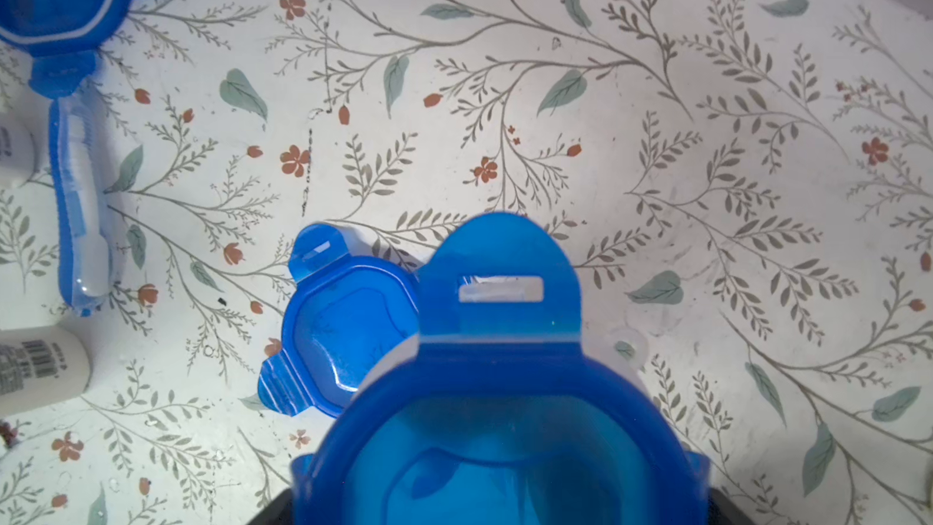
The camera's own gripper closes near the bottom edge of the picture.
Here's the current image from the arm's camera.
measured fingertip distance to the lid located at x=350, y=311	6 inches
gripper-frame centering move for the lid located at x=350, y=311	left by 3 inches, down by 1 inch
